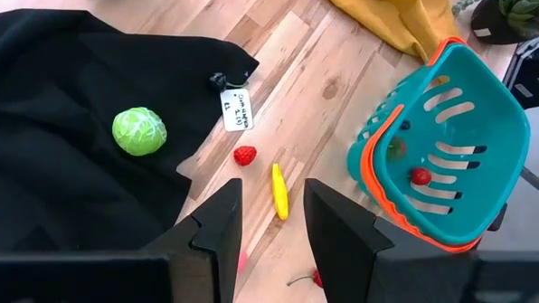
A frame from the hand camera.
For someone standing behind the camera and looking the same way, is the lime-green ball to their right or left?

left

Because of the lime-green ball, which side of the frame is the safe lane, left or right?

right

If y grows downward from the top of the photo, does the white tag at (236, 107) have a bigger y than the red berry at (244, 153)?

no

